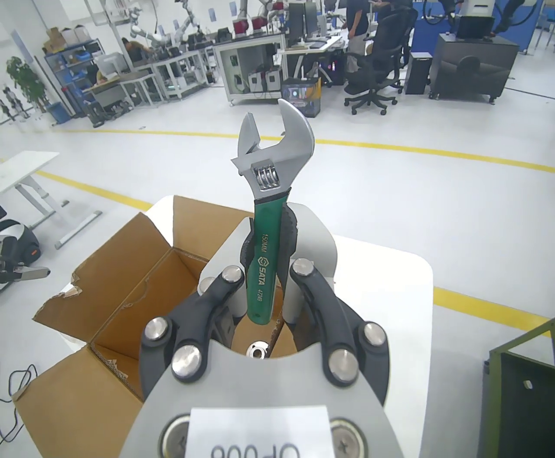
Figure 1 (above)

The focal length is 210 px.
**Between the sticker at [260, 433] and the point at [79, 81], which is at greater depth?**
point at [79, 81]

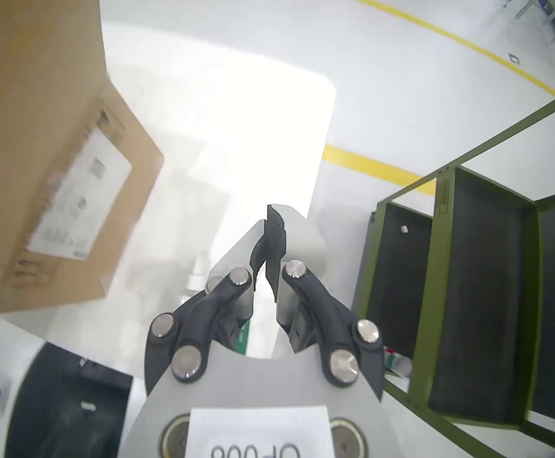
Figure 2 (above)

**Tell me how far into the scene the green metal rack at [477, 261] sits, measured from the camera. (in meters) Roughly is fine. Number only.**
0.5

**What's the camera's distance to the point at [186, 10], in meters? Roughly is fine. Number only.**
1.3

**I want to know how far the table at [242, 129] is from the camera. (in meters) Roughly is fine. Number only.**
0.4

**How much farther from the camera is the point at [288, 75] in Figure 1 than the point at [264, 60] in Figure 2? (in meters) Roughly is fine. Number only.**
2.5

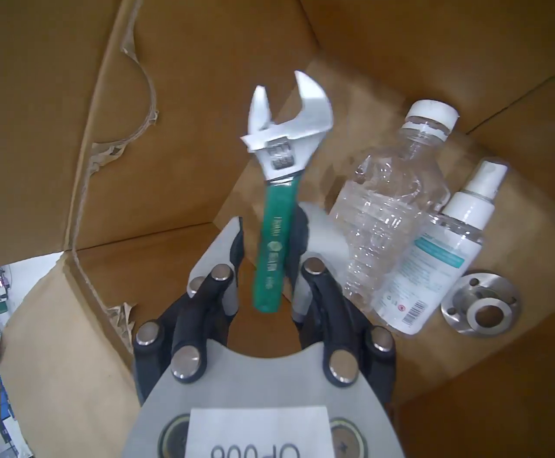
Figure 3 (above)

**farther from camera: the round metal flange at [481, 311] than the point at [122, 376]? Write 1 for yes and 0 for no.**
1

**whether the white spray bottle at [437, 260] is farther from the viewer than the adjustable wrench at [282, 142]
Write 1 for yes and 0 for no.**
1

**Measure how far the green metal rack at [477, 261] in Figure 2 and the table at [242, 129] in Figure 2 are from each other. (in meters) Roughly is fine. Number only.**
0.7

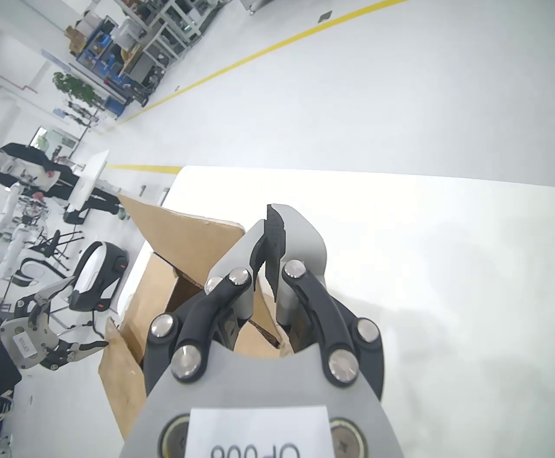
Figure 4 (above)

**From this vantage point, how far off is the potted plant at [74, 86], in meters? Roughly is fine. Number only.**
4.5

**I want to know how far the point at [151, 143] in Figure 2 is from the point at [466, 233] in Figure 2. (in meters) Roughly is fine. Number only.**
0.8

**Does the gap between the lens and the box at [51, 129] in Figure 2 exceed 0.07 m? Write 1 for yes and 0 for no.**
1

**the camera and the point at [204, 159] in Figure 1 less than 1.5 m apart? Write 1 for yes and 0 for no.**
0

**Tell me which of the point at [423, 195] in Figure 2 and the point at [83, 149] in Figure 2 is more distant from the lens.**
point at [423, 195] in Figure 2

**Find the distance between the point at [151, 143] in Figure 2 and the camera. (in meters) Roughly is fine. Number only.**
0.3

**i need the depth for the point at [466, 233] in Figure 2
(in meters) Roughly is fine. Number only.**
0.6

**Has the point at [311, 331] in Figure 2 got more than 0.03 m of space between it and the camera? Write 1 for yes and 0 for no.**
1

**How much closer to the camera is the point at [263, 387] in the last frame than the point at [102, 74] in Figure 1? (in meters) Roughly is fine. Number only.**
4.1

